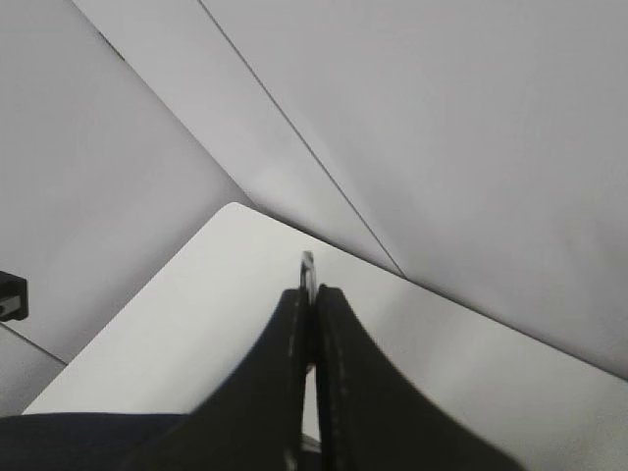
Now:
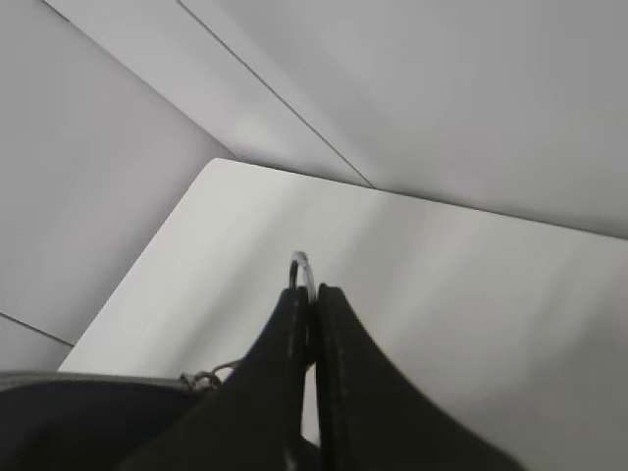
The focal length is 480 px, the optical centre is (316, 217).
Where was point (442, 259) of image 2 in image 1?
[468, 361]
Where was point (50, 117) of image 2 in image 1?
[87, 144]
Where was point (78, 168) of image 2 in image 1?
[104, 194]
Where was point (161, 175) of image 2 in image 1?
[178, 209]
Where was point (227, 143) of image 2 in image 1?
[248, 191]
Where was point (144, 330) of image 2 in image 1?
[157, 365]
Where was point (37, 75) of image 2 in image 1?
[83, 105]
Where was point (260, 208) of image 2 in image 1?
[287, 268]
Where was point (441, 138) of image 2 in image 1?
[487, 269]
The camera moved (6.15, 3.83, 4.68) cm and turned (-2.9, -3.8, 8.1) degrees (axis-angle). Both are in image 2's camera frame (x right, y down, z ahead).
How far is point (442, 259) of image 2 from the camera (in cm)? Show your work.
In image 1: (468, 361)
Lens distortion: small
Without the rotation = (468, 361) rotated by (2.9, 3.8, -8.1) degrees = (519, 313)
Disparity in x = 519 - 442 = 77 px
Pixels from centre = 519 - 316 = 203 px
Depth = (focal length × move right - pixels from centre × move ahead) / disparity = (480 × 6.15 - 203 × 4.68) / 77 = (2952 - 950.04) / 77 = 2001.96 / 77 = 26.0 cm
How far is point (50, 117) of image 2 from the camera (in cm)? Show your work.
In image 1: (87, 144)
Lens distortion: small
Without the rotation = (87, 144) rotated by (2.9, 3.8, -8.1) degrees = (114, 152)
Disparity in x = 114 - 50 = 64 px
Pixels from centre = 114 - 316 = -202 px
Depth = (focal length × move right - pixels from centre × move ahead) / disparity = (480 × 6.15 - (-202) × 4.68) / 64 = (2952 - (-945.36)) / 64 = 3897.36 / 64 = 60.9 cm
